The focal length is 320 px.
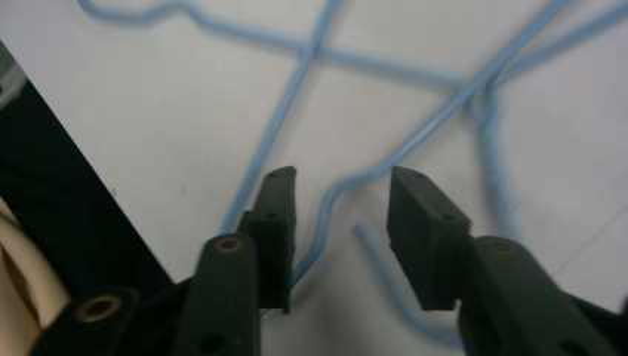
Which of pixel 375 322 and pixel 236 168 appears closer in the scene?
pixel 375 322

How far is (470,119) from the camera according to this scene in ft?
0.457

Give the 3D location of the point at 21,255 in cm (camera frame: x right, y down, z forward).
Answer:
(-20.9, 5.6, 22.9)

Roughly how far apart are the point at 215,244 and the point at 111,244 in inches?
7.86

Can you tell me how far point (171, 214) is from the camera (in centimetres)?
15.6

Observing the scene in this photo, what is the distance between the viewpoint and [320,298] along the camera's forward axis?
0.451 feet

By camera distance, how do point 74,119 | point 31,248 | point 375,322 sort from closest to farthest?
point 375,322 → point 74,119 → point 31,248

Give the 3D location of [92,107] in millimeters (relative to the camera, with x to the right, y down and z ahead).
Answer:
(-121, -38, 176)

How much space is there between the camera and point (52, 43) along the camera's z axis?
0.188m

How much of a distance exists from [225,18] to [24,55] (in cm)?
12.7

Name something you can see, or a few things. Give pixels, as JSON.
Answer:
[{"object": "hanger wire", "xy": [326, 215]}]

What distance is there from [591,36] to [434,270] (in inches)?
5.40

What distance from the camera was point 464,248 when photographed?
0.072m

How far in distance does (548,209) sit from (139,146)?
7.50 inches

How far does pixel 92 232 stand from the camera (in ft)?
0.759

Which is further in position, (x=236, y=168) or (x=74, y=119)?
(x=74, y=119)

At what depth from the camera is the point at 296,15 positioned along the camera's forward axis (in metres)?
0.164

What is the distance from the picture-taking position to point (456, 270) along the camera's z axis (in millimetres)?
73
